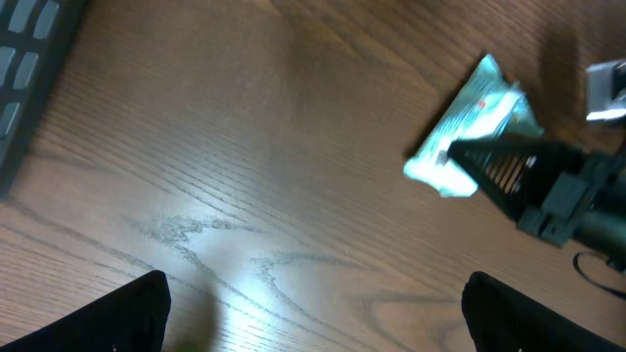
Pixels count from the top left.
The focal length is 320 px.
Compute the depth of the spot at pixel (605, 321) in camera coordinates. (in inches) approx. 14.7in
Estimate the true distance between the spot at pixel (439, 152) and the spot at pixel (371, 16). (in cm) approx. 13.7cm
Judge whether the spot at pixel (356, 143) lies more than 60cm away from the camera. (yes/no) no
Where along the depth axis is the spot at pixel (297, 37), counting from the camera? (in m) approx. 0.278m
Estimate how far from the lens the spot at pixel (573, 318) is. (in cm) approx. 36.9cm
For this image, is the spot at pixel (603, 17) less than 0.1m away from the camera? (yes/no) no
